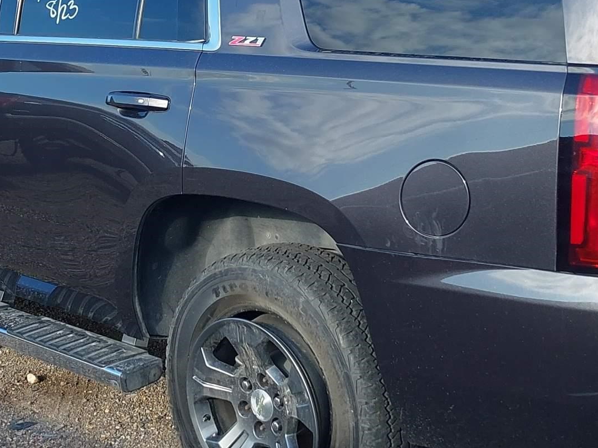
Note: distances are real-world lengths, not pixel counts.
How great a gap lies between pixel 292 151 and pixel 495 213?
65 centimetres

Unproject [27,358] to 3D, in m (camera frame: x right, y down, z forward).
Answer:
(-1.16, 0.57, 4.92)

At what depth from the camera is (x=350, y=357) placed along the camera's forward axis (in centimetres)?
318

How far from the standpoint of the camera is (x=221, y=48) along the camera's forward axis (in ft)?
11.3

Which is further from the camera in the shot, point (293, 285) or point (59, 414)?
point (59, 414)

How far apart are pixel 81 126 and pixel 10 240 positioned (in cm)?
67

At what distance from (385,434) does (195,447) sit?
2.49 feet

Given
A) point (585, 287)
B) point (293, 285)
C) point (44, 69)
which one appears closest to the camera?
point (585, 287)

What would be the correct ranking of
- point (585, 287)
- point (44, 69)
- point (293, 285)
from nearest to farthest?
point (585, 287), point (293, 285), point (44, 69)

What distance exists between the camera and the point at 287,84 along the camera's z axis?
321cm

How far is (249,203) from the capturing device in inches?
136

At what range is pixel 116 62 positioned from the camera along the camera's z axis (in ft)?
12.1

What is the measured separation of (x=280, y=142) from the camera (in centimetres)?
321

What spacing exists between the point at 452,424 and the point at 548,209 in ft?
2.21

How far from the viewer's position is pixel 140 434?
4135 millimetres

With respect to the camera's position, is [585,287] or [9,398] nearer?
[585,287]

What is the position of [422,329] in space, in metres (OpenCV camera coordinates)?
(0.32, 0.27, 2.99)

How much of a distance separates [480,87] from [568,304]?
1.86ft

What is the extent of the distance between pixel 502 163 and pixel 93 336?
6.07 feet

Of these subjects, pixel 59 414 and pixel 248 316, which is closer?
pixel 248 316

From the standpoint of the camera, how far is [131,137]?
3.61 m

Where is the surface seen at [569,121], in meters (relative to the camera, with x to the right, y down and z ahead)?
(0.63, -0.24, 2.68)

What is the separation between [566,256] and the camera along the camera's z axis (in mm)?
2744
